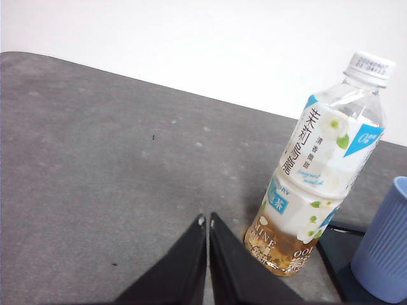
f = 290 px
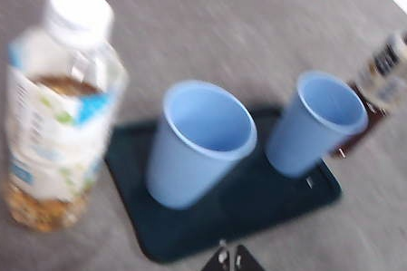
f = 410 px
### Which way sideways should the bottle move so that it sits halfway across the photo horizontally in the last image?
Right

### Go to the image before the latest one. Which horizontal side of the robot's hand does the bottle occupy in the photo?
Right

